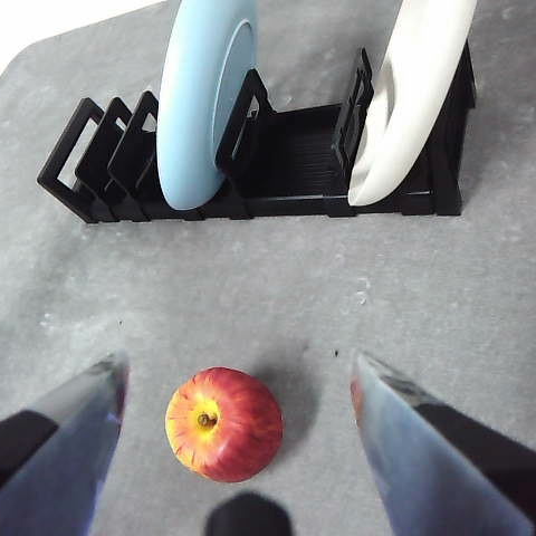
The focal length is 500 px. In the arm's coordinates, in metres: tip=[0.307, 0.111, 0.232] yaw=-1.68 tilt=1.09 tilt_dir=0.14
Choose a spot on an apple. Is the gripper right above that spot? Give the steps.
Apple: pixel (223, 418)
Going straight down, the gripper lands at: (396, 528)
Offset right in the picture ≈ -0.081 m
Offset up in the picture ≈ 0.054 m
Picture right, in the arm's axes = (cos(yaw), sin(yaw)) = (cos(-1.68), sin(-1.68)) = (-0.109, -0.994)
Picture up, in the arm's axes = (-sin(yaw), cos(yaw)) = (0.994, -0.109)
Move = offset right * picture right + offset up * picture up = -0.081 * (-0.109, -0.994) + 0.054 * (0.994, -0.109) = (0.063, 0.075) m
Goal = tip + move = (0.307, 0.111) + (0.063, 0.075) = (0.370, 0.186) m
Distance to move = sqrt(0.063^2 + 0.075^2) = 0.098 m
Lined up (within 0.02 m)? 0.098 >= 0.02, so no
